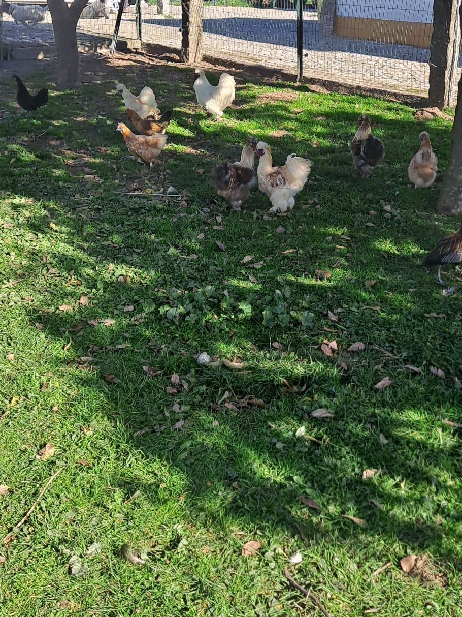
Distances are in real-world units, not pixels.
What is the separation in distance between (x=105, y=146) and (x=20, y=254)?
2.83 metres

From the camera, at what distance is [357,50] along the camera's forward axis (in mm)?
15862

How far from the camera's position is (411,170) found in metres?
6.26

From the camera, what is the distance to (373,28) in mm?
17220

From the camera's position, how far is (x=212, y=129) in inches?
325

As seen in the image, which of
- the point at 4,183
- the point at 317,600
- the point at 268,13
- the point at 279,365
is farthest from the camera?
the point at 268,13

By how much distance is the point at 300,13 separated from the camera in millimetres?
10883

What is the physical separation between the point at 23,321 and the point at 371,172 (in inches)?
143

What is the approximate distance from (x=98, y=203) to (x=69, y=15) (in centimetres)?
471

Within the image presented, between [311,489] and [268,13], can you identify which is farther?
[268,13]

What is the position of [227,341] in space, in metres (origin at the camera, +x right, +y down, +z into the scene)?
(-0.02, 0.19, 4.28)

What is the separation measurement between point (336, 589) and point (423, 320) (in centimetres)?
202

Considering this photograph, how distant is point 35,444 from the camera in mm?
3532

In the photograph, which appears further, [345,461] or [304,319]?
[304,319]

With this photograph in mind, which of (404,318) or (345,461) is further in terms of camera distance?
(404,318)

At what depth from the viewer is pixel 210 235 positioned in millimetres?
5623

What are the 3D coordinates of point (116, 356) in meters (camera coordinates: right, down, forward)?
(-0.66, 0.27, 4.18)

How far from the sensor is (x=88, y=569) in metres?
2.91

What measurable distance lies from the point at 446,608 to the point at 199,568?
96 cm

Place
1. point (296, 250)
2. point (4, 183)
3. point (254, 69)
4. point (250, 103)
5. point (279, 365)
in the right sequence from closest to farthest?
point (279, 365) < point (296, 250) < point (4, 183) < point (250, 103) < point (254, 69)

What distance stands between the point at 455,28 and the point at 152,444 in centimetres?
731

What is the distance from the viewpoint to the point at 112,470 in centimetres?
337

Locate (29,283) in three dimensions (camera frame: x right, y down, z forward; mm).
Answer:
(-1402, -180, 5006)
